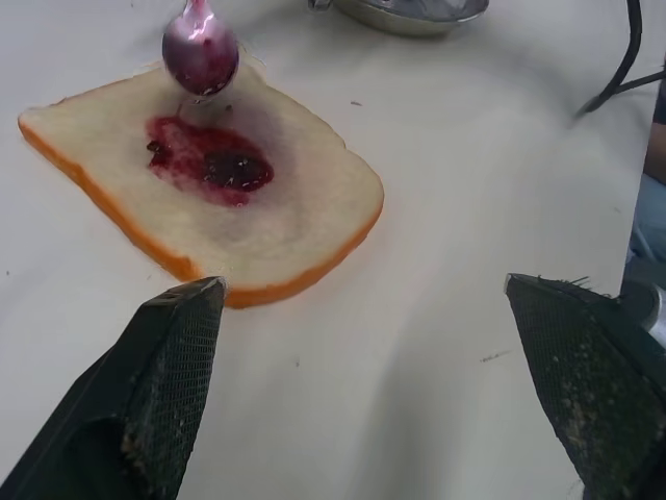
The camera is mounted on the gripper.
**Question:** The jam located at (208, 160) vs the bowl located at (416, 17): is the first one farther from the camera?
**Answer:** Nope

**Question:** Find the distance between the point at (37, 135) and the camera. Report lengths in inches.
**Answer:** 6.5 in, roughly.

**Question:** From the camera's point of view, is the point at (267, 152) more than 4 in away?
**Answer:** Yep

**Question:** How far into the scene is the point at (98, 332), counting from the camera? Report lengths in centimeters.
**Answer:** The depth is 13.4 cm.

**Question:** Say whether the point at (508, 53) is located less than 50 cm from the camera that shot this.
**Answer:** Yep

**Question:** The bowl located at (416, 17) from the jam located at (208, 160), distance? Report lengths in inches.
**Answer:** Estimated: 7.3 in.

